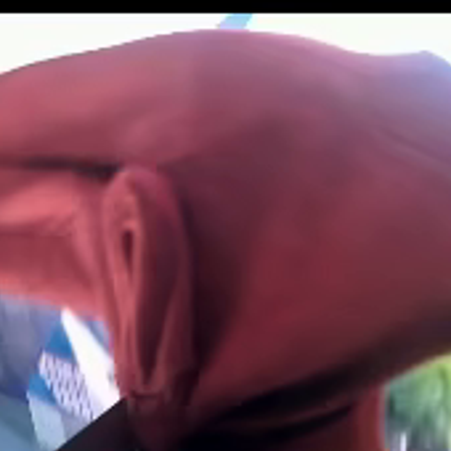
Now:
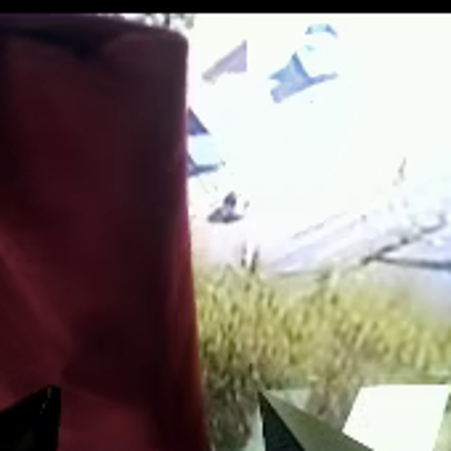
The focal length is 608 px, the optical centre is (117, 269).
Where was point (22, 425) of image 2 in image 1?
on the gripper
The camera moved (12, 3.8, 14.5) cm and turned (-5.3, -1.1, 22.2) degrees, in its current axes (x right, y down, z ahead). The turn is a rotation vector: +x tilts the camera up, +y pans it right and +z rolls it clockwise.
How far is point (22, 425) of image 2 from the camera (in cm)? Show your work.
Same point in image 1: it moves with the camera, so can't triangulate
Estimated depth ~ 15.9 cm
